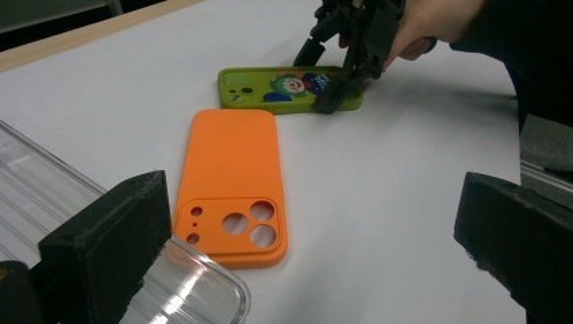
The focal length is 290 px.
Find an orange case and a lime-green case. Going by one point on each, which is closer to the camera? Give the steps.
Orange case: at (230, 207), depth ≈ 20.2 cm
Lime-green case: at (279, 89), depth ≈ 31.3 cm
Compare the depths: 20.2 < 31.3
Closer: orange case
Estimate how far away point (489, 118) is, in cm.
33.7
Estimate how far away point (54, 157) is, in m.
0.23
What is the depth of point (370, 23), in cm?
25.0
